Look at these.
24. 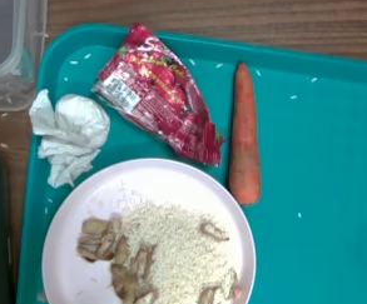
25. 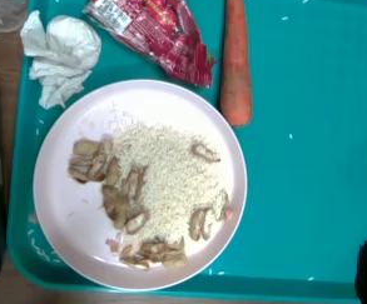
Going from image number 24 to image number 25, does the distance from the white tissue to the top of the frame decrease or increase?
decrease
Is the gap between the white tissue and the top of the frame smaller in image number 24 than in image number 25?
no
